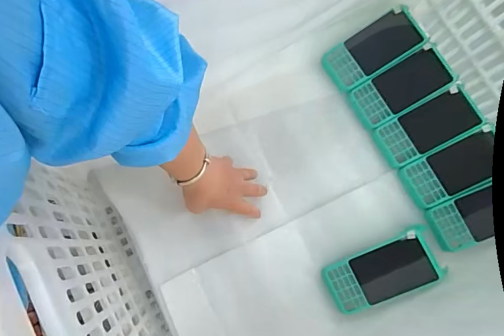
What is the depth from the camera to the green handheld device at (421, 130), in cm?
60.8
